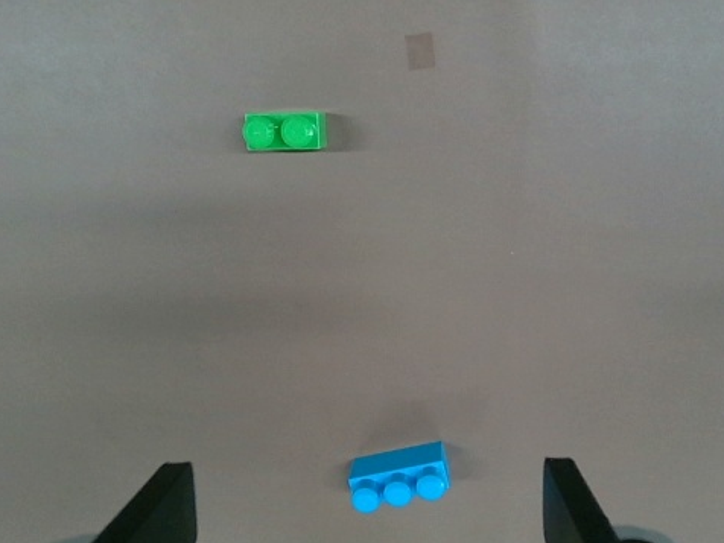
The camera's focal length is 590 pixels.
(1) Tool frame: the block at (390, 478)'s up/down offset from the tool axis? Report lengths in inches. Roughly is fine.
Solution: down by 8 in
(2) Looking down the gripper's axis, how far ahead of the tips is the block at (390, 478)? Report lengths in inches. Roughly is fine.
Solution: roughly 15 in
